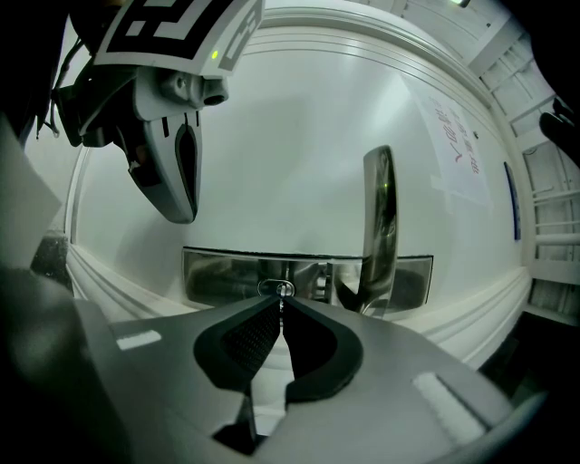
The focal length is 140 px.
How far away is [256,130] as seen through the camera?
0.510 ft

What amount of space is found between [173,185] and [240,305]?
3.92 inches

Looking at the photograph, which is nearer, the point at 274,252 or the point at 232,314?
the point at 232,314

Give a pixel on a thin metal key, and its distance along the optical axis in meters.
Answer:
(283,290), 0.131 meters

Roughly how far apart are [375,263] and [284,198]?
10.9cm

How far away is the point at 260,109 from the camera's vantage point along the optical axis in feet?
0.514

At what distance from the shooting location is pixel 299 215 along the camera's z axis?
148 millimetres

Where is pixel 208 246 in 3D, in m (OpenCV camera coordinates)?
(-0.096, 0.021, 0.150)

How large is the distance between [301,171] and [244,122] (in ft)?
0.370

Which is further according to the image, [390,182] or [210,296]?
[210,296]

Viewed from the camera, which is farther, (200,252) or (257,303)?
(200,252)

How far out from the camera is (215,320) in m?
0.064

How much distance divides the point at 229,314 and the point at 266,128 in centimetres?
20.4

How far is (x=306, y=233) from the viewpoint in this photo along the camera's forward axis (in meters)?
0.146

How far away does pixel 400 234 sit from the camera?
5.52 inches

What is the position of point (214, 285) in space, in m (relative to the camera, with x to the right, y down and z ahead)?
(-0.088, 0.066, 0.143)

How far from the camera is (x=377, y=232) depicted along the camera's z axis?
8.4cm

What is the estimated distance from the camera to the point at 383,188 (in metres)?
0.080
